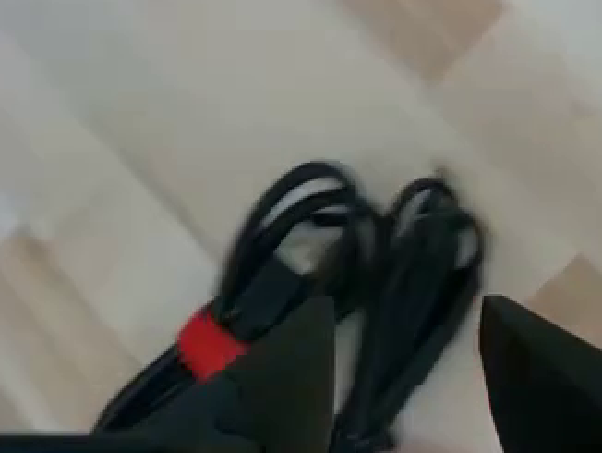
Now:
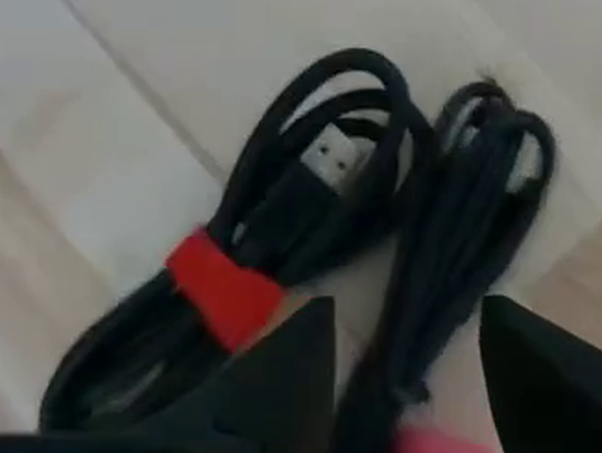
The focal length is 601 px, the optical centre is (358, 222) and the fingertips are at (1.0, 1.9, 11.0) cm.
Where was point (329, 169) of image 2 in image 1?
[303, 256]
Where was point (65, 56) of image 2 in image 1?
[94, 168]
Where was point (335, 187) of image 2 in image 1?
[308, 271]
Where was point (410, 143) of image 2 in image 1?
[372, 229]
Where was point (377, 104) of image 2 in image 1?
[341, 200]
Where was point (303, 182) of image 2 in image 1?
[281, 269]
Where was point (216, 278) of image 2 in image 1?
[216, 349]
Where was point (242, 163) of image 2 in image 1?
[234, 255]
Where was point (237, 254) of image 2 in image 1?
[232, 328]
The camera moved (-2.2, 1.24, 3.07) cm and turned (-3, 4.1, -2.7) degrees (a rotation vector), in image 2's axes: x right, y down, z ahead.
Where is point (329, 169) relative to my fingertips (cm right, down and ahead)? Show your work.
In image 1: (303, 256)
Lens distortion: small
With the camera's turn undone = (303, 256) rotated by (3, -4.1, 2.7) degrees = (259, 221)
Parallax in x = 259 - 329 = -70 px
Pixels from centre = 259 - 358 = -99 px
Depth = (focal length * move right - pixels from centre * move ahead) / parallax = (601 * (-2.2) - (-99) * 3.07) / (-70) = (-1322.2 - (-303.93)) / (-70) = -1018.27 / (-70) = 14.5 cm
Right of the camera = (x - centre x) * depth / focal length = (329 - 358) * 14.5 / 601 = -0.7 cm
Down from the camera = (y - centre y) * depth / focal length = (169 - 222) * 14.5 / 601 = -1.3 cm
From the fingertips = (right, down, depth) - fingertips = (-0.7, -1.3, 14.5) - (1.0, 1.9, 11.0) = (-1.7, -3.2, 3.5) cm
Would closing now pinch that exact spot? no
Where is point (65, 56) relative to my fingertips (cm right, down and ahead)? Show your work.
In image 1: (94, 168)
Lens distortion: small
With the camera's turn undone = (94, 168) rotated by (3, -4.1, 2.7) degrees = (43, 120)
Parallax in y = 120 - 56 = 64 px
Pixels from centre = 120 - 222 = -102 px
Depth = (focal length * move down - pixels from centre * move ahead) / parallax = (601 * 1.24 - (-102) * 3.07) / 64 = (745.24 - (-313.14)) / 64 = 1058.38 / 64 = 16.5 cm
Right of the camera = (x - centre x) * depth / focal length = (65 - 358) * 16.5 / 601 = -8.0 cm
Down from the camera = (y - centre y) * depth / focal length = (56 - 222) * 16.5 / 601 = -4.6 cm
From the fingertips = (right, down, depth) - fingertips = (-8.0, -4.6, 16.5) - (1.0, 1.9, 11.0) = (-9.0, -6.5, 5.5) cm
Would closing now pinch that exact spot? no
